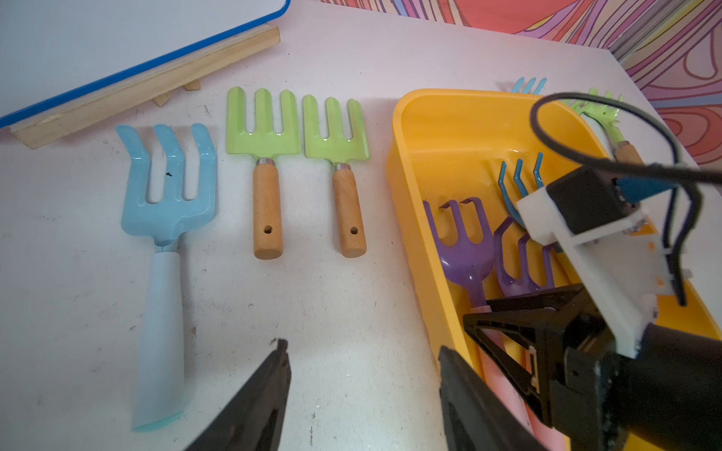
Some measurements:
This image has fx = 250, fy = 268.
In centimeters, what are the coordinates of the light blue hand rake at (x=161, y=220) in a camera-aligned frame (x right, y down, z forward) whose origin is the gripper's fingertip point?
(-15.9, -5.2, 10.5)
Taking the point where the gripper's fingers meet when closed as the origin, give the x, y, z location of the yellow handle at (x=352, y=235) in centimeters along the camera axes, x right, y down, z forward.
(-0.8, -4.0, 11.8)
